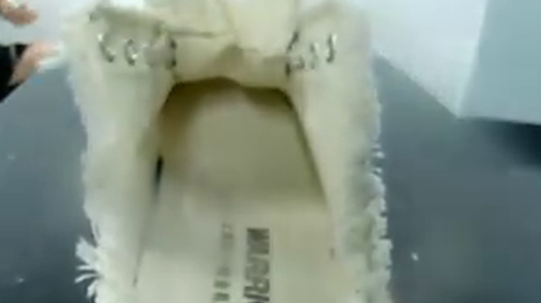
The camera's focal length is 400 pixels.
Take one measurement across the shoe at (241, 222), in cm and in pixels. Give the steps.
Physical size ≈ 7.1 cm
Endpoints: (90, 234), (383, 211)
Size in pixels = √((383 − 90)² + (234 − 211)²) = 294 px
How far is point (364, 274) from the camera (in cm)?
8.7
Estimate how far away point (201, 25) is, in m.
0.169
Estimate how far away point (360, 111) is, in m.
0.098
